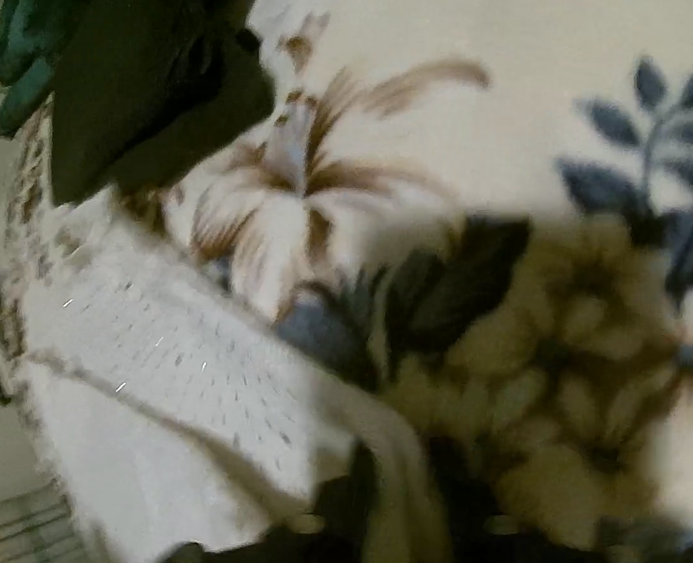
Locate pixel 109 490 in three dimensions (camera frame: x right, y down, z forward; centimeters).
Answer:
(-12.6, 9.6, 15.0)

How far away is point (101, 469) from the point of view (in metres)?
0.154

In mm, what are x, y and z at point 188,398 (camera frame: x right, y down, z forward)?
(-59, 40, 130)

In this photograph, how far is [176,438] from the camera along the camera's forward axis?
0.127 m

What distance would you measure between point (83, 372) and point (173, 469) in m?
0.092

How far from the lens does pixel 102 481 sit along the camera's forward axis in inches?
6.01

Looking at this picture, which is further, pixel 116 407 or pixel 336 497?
pixel 116 407

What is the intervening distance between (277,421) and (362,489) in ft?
0.121

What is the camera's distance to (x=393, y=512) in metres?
0.081

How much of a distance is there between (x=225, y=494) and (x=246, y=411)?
30mm

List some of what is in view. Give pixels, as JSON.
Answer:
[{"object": "sweater", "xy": [154, 361]}, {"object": "black garment", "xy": [154, 74]}]

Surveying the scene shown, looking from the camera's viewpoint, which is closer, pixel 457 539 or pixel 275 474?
pixel 457 539

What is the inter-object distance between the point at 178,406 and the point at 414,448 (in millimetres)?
93

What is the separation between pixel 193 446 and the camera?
0.122m

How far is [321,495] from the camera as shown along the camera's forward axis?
80 mm

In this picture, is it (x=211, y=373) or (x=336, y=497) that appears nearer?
(x=336, y=497)

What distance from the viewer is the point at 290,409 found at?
107mm

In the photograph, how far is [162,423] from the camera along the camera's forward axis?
0.134m
